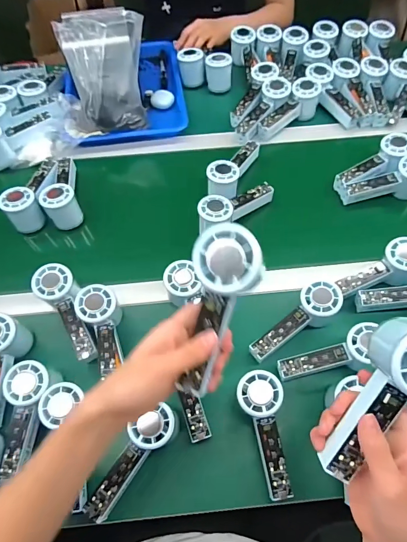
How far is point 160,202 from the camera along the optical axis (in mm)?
1016

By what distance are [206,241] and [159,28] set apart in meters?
1.027

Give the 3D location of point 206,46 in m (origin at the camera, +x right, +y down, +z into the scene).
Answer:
(0.009, -0.510, 0.870)

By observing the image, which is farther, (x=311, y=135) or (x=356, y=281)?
(x=311, y=135)

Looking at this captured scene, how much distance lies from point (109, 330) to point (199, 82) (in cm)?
63.9

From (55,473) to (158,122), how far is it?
67.5cm

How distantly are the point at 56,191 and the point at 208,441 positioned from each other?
476 mm

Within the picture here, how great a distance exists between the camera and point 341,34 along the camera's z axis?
880 millimetres

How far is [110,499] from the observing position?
0.386 m

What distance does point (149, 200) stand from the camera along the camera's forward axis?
0.997 metres

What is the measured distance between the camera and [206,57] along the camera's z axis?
82.5 centimetres

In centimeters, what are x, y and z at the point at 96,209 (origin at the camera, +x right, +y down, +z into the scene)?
(-26.4, -14.5, 89.9)

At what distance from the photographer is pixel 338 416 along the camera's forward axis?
0.298 metres

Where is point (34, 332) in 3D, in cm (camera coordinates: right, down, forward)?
(-26.0, 9.9, 54.0)

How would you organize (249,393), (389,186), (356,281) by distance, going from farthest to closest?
1. (389,186)
2. (356,281)
3. (249,393)

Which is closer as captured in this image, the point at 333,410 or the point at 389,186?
the point at 333,410

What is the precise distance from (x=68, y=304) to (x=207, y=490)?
0.323 m

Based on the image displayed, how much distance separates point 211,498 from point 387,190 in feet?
1.915

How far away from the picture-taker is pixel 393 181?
2.079ft

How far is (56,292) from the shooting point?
1.678 feet

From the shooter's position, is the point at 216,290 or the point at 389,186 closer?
the point at 216,290

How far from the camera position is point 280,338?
0.479 m

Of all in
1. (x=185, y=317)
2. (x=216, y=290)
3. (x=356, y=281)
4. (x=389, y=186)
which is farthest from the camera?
(x=389, y=186)
